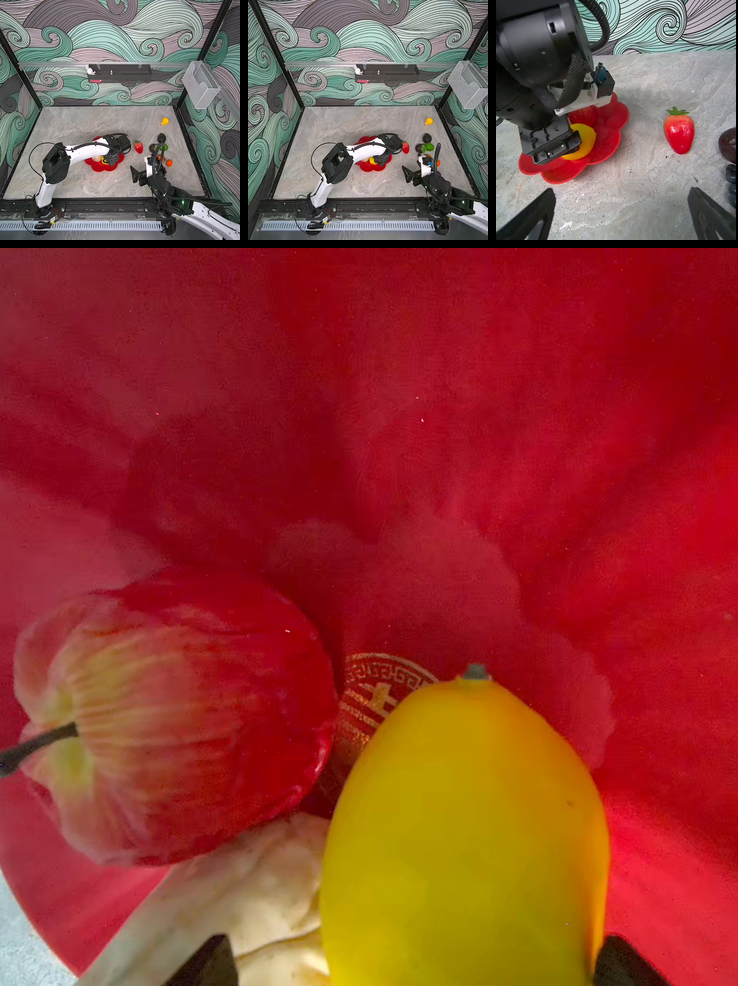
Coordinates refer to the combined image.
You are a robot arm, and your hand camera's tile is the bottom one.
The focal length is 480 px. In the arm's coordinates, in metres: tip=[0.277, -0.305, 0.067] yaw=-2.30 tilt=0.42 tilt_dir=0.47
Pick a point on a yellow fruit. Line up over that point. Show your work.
Yellow fruit: pixel (464, 887)
Going straight down, the gripper lands at: (408, 960)
Offset right in the picture: about 0.010 m
Offset up in the picture: about 0.021 m
Picture right, in the arm's axes = (cos(yaw), sin(yaw)) = (cos(-2.30), sin(-2.30)) = (-0.666, -0.746)
Picture up, in the arm's axes = (-sin(yaw), cos(yaw)) = (0.746, -0.666)
Move = offset right * picture right + offset up * picture up = 0.010 * (-0.666, -0.746) + 0.021 * (0.746, -0.666) = (0.009, -0.021) m
Goal = tip + move = (0.277, -0.305) + (0.009, -0.021) = (0.286, -0.326) m
Length of the move = sqrt(0.009^2 + (-0.021)^2) = 0.023 m
Lined up before moving (within 0.02 m)? 0.023 >= 0.02, so no
